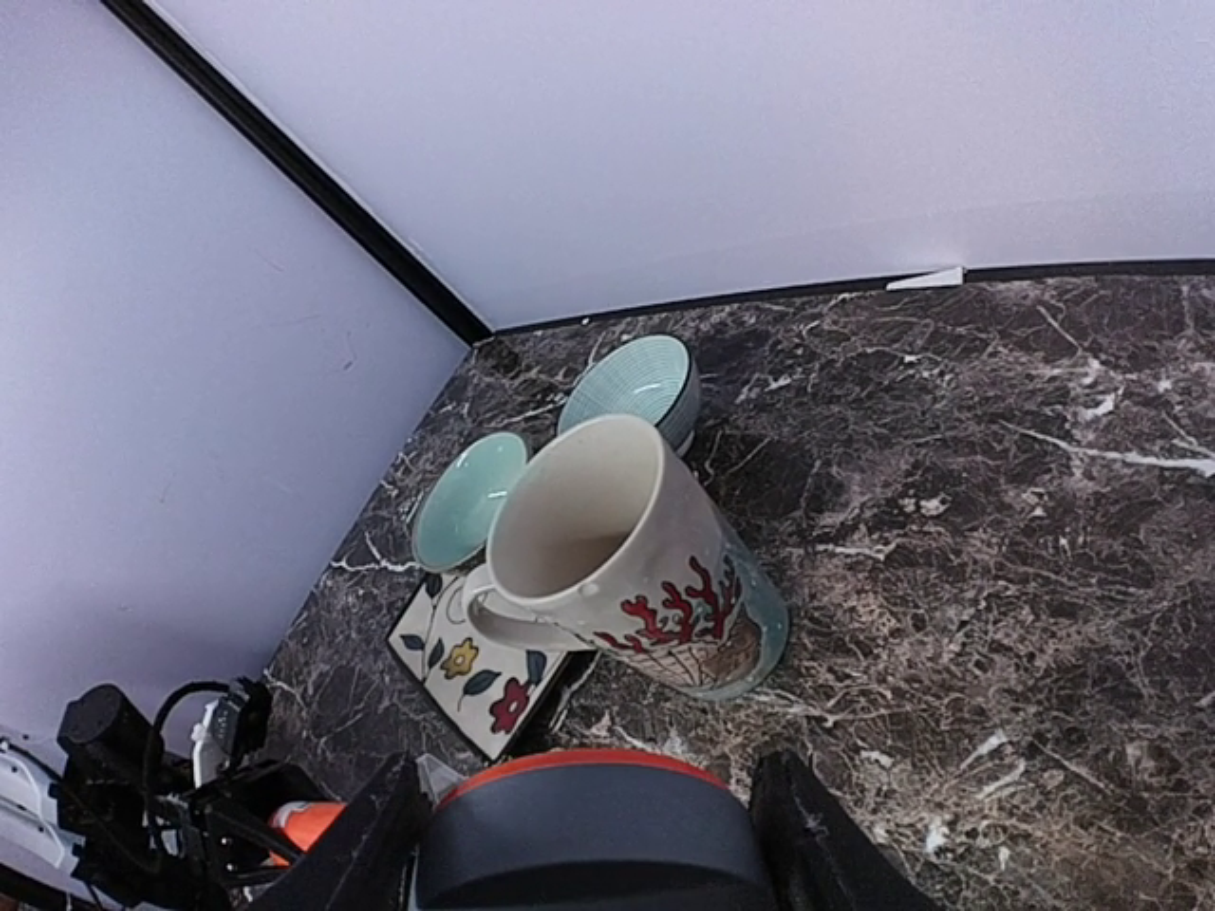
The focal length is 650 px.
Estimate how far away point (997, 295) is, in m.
0.348
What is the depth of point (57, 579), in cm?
57.4
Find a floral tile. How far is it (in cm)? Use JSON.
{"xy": [486, 684], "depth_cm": 42.7}
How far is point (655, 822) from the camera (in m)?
0.068
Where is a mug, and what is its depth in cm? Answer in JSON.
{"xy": [597, 532], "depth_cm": 32.0}
